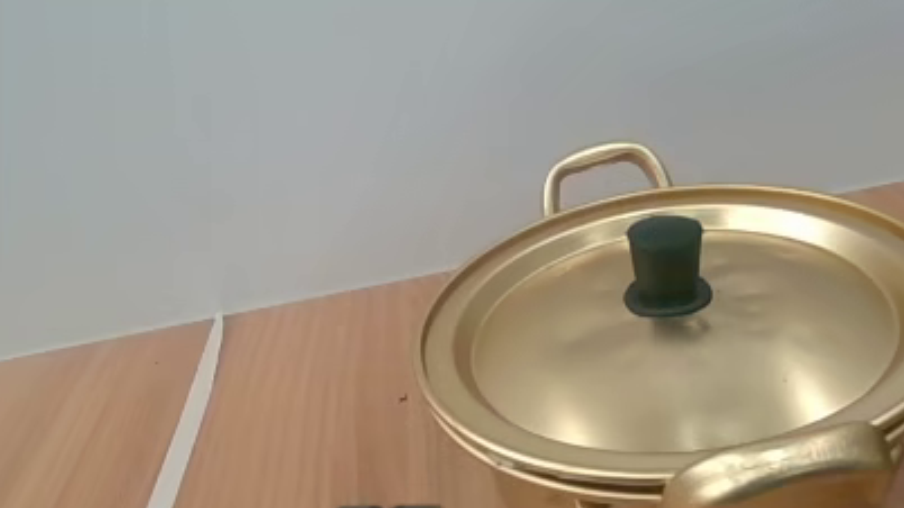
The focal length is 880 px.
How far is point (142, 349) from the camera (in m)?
0.488
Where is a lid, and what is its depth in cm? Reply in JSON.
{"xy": [653, 329], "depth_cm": 26.7}
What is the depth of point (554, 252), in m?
0.330
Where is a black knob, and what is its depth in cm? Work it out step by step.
Location: (669, 288)
Edge pixels: (669, 216), (669, 315)
Size in the image = 315 - 216 = 99 px
Actual size ~ 3.1 cm
Distance from the camera = focal length * actual size / size in the image = 880 * 3.1 / 99 = 27.6 cm
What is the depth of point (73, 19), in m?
0.412
